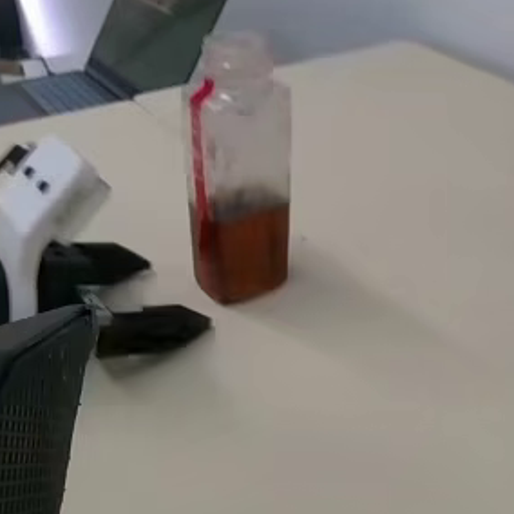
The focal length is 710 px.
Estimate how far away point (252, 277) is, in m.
0.434
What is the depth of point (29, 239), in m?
0.351
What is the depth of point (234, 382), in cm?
38.1
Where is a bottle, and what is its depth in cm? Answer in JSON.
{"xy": [234, 98], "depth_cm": 37.2}
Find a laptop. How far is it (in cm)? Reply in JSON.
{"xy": [167, 8], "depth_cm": 99.9}
